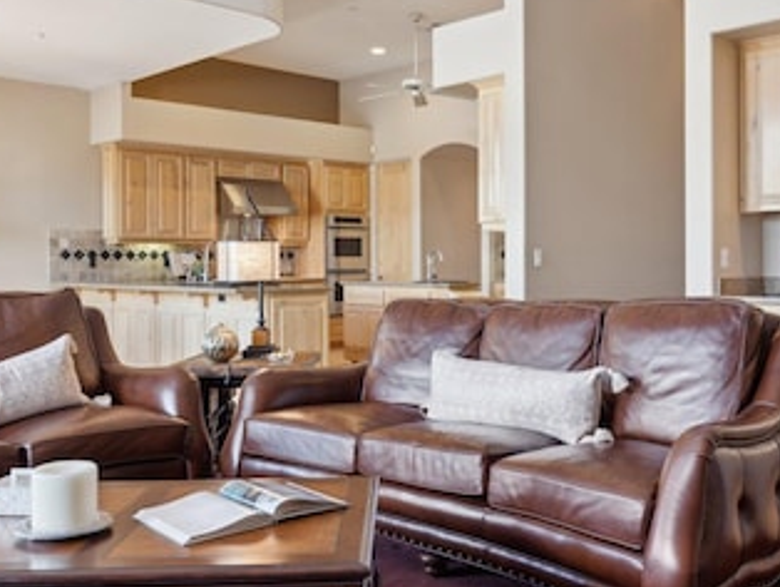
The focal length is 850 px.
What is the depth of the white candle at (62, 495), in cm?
193.8
